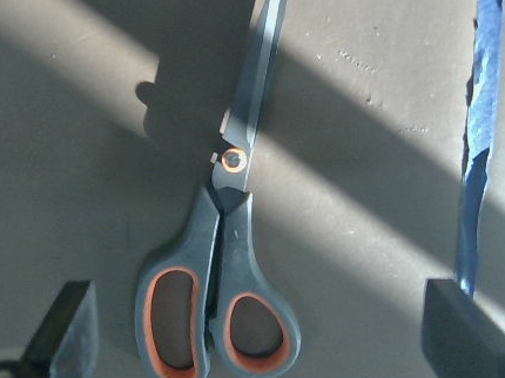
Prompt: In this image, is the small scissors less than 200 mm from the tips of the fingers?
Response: Yes

